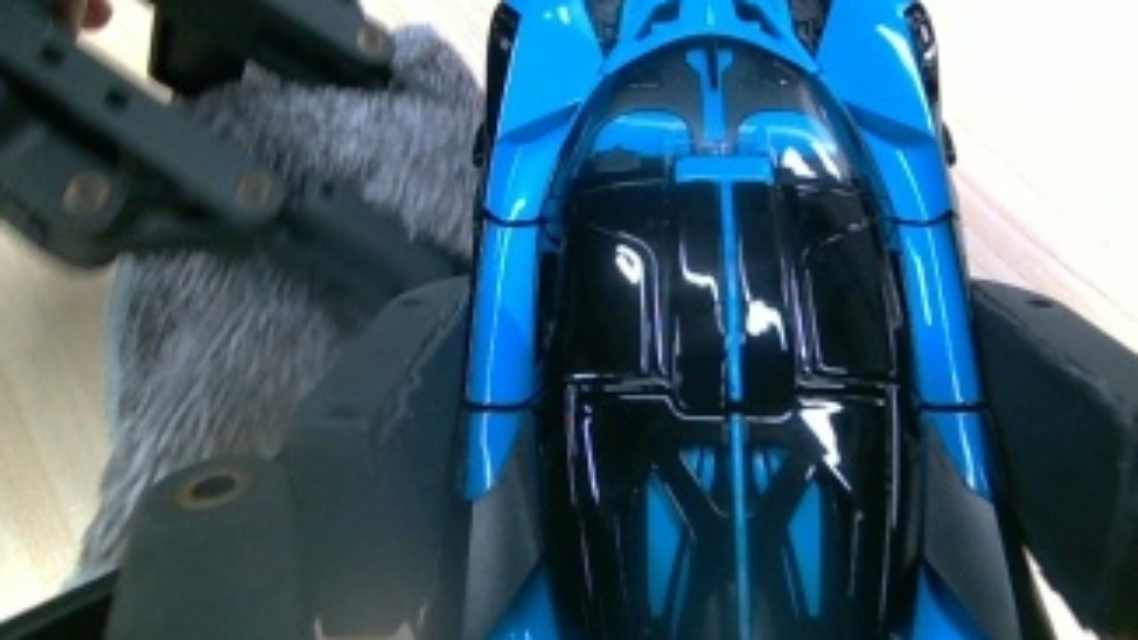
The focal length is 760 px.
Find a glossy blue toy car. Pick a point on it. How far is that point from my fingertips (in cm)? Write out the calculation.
Where the fingertips would meet: at (706, 326), depth ~ 11.2 cm
Glossy blue toy car: at (723, 368), depth ~ 7.5 cm
Forward = object depth - fingertip depth = 7.5 - 11.2 = -3.7 cm
Right of the fingertips ~ -0.1 cm
Down from the fingertips ~ 0.2 cm
Total distance = sqrt(forward**2 + right**2 + down**2) = sqrt((-3.7)**2 + (-0.1)**2 + 0.2**2) = 3.7 cm
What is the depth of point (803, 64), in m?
0.09
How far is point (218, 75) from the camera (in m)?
0.16
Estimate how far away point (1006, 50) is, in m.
0.25
